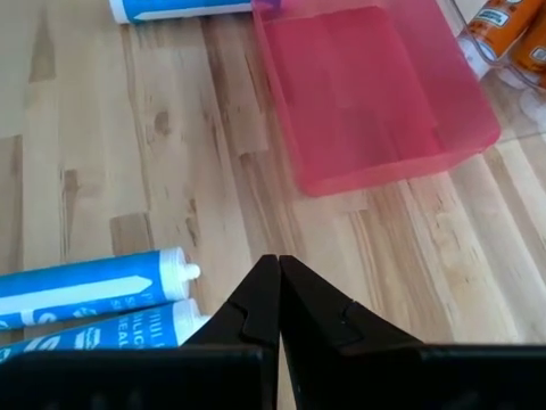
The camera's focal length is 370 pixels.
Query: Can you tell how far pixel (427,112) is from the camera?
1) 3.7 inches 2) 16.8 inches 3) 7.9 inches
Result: 2
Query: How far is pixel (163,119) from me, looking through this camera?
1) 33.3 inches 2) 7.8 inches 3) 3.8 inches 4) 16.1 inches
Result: 4
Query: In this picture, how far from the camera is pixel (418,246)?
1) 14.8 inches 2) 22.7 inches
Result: 1
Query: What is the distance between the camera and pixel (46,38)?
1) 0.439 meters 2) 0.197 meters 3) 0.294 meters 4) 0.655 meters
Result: 1
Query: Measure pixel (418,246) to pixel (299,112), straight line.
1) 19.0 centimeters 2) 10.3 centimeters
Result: 1
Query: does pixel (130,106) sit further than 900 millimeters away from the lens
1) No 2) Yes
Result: 1
